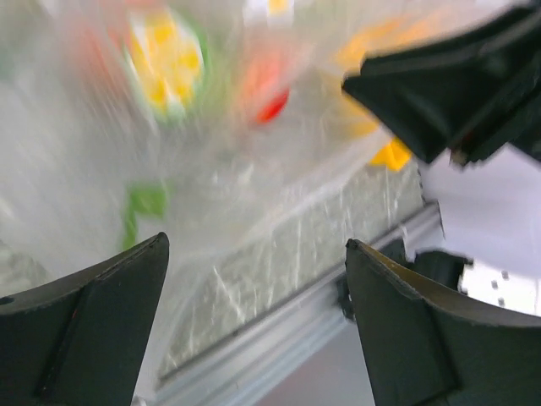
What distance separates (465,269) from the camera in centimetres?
44.7

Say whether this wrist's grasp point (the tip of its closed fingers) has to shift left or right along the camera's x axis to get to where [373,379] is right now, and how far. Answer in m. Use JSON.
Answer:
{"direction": "right", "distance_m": 0.041}

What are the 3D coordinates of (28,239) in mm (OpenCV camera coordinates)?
(-194, 28, 264)

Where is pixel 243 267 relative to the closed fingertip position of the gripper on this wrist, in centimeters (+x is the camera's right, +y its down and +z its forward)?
(-2.6, 5.8, 25.1)

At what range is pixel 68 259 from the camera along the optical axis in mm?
282

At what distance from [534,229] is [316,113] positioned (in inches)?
19.61

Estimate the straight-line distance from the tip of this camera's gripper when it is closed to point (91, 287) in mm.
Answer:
74

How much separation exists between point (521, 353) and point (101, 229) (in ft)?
1.03

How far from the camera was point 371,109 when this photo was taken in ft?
0.71

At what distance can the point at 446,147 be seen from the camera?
199 mm

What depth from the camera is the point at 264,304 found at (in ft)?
1.38

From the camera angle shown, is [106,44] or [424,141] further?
[106,44]

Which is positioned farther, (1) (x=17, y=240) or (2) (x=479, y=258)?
(2) (x=479, y=258)

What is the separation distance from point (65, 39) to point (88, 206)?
14.6cm

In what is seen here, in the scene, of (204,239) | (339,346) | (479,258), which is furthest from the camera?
(479,258)

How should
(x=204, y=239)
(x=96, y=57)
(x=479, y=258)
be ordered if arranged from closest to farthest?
1. (x=96, y=57)
2. (x=204, y=239)
3. (x=479, y=258)

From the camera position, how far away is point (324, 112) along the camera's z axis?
0.50 meters

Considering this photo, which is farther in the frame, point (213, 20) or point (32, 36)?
point (213, 20)

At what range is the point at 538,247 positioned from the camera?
635mm

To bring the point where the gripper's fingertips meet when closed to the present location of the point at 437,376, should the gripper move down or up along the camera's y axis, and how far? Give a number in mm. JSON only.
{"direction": "down", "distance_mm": 18}

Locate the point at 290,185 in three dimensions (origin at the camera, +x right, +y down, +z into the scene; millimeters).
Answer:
(29, -27, 454)

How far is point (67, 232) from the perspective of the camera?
28.2cm

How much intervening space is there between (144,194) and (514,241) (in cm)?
71.1

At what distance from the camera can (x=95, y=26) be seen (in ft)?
0.98

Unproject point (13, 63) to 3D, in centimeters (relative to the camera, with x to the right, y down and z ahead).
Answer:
(-20.3, -11.3, 26.0)

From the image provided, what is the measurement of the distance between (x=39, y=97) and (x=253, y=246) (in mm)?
261

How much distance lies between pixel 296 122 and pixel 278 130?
3.8 centimetres
